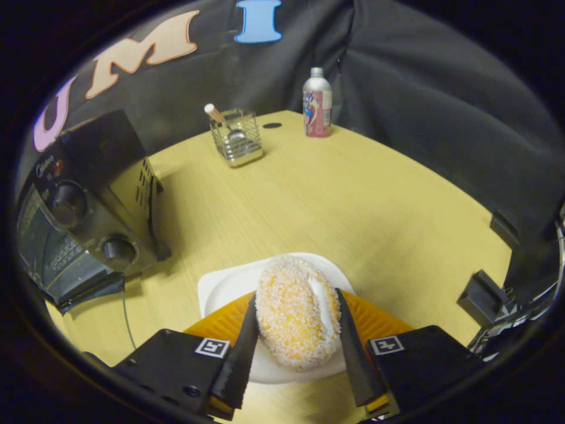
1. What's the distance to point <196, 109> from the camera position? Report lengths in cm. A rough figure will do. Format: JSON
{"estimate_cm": 46}
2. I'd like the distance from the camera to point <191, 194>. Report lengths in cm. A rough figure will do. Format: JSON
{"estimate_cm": 30}
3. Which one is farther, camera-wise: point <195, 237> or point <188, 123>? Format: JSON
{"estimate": "point <188, 123>"}
